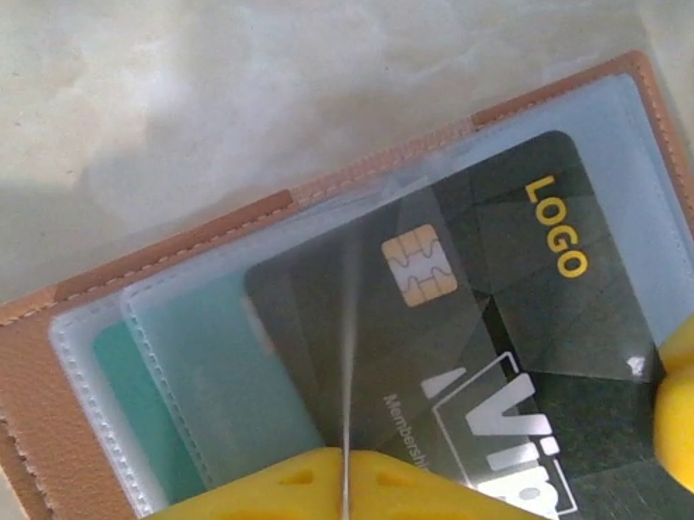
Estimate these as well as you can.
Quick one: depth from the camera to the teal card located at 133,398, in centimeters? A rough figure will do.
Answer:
8
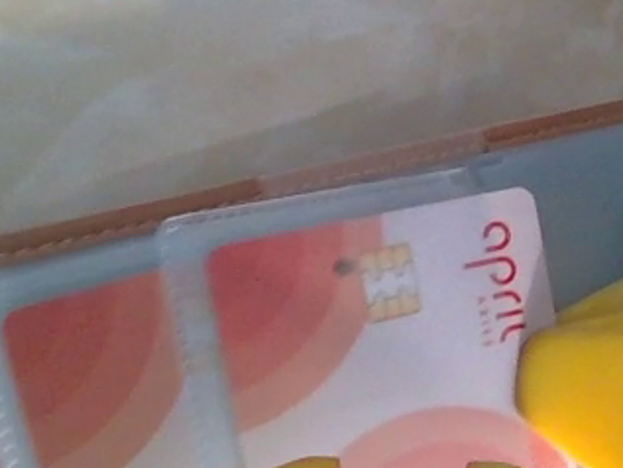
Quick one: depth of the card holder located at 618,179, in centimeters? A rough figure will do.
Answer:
14
